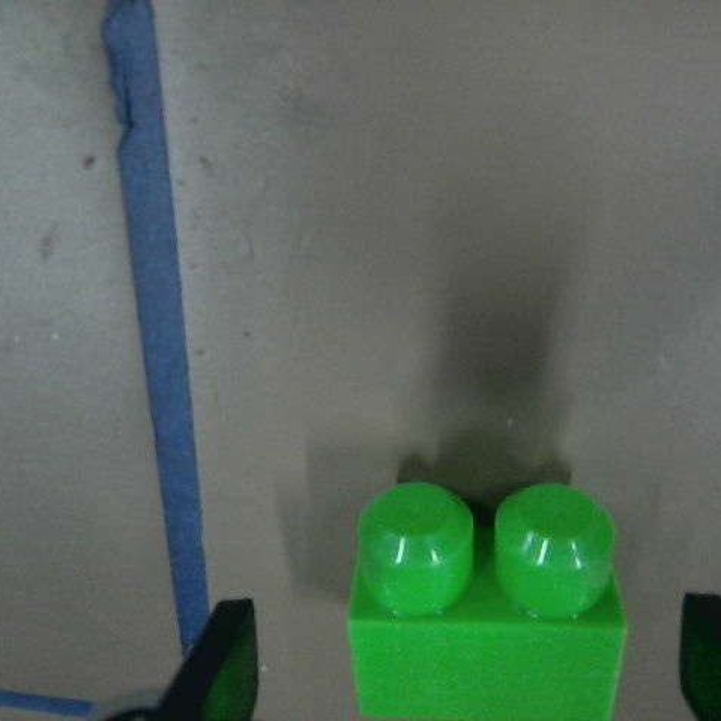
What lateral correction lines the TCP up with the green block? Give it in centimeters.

right by 0.3 cm

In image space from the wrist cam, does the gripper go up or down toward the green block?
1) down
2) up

1)

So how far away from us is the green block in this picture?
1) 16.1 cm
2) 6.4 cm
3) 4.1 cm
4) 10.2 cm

1)

